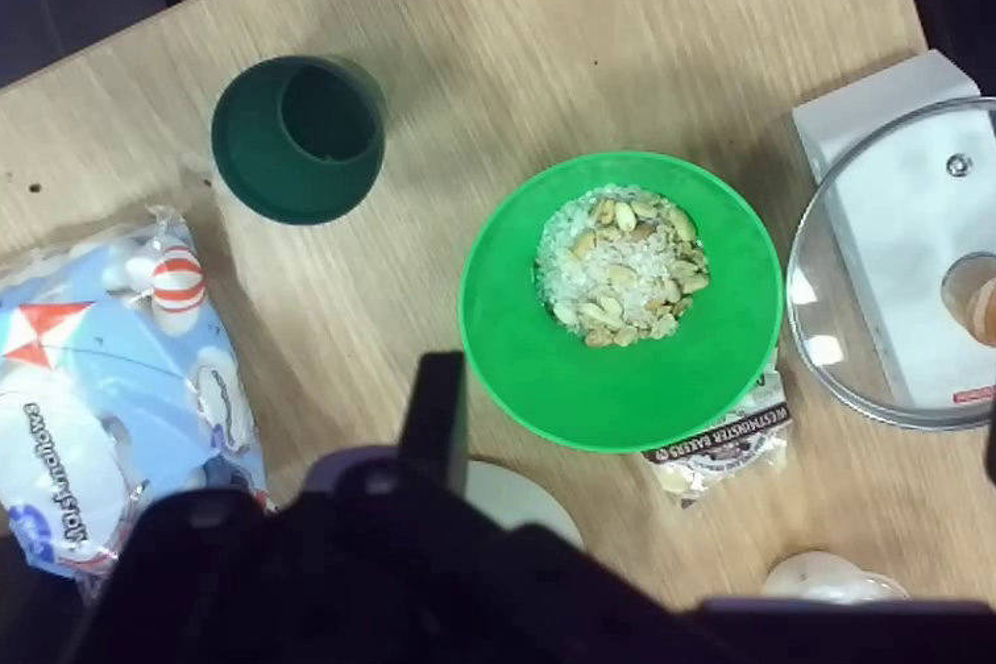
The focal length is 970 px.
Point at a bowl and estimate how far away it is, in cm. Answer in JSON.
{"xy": [621, 407], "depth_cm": 51.2}
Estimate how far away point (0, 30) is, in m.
0.787
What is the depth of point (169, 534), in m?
0.103
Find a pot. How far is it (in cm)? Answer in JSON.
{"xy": [519, 498], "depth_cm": 56.6}
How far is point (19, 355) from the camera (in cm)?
47.6
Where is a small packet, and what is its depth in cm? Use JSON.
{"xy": [735, 440], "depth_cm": 55.2}
